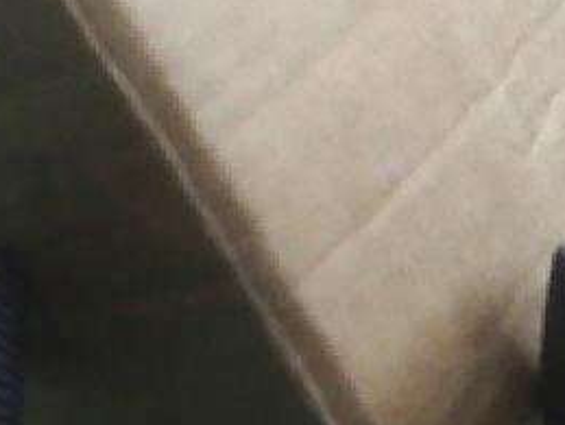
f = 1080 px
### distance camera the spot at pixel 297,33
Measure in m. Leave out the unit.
0.11

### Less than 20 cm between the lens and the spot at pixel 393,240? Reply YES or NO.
YES

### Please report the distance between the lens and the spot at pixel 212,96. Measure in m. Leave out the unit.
0.10

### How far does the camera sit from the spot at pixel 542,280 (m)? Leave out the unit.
0.14

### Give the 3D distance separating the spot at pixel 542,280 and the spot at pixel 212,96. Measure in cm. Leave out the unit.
5

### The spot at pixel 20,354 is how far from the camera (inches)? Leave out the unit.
5

